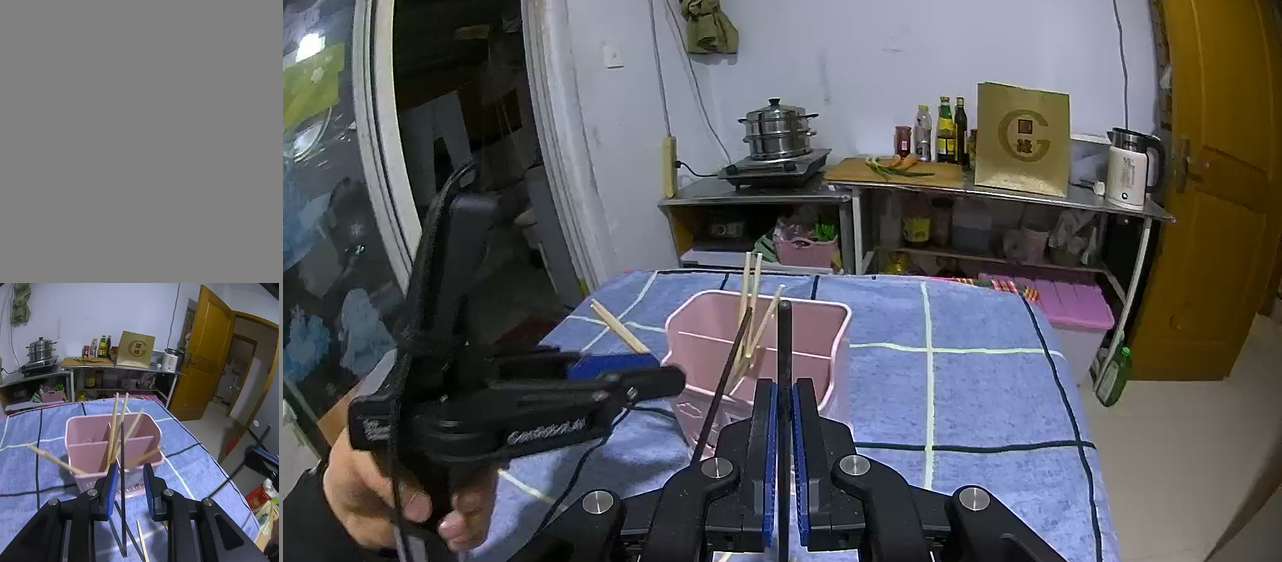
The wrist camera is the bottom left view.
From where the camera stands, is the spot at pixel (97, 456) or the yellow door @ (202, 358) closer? spot at pixel (97, 456)
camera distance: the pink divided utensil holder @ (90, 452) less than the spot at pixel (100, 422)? yes
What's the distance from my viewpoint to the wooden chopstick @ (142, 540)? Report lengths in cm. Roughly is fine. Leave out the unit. 17
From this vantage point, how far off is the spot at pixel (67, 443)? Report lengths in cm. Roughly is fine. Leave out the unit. 17
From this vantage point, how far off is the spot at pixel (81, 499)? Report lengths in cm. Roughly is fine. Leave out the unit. 6
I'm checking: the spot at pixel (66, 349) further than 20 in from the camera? yes
